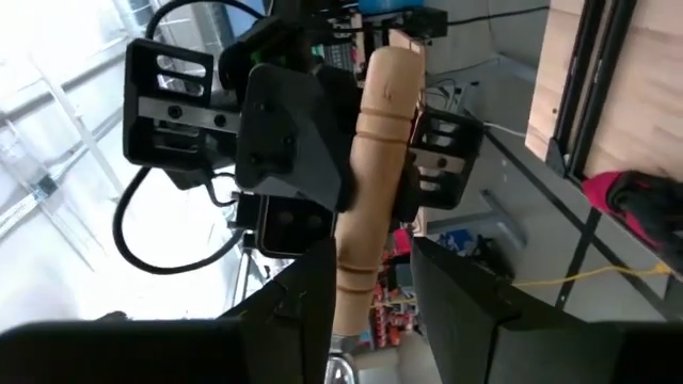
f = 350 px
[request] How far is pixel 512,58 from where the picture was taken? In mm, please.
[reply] Approx. 2286 millimetres.
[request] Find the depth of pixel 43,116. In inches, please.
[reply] Approx. 109.0 inches.
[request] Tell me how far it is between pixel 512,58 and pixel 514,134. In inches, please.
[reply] Approx. 20.5 inches.
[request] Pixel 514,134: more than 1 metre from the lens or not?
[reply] Yep.
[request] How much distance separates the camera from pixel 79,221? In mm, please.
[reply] Approx. 2771 millimetres.
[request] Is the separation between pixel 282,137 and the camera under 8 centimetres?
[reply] Nope.
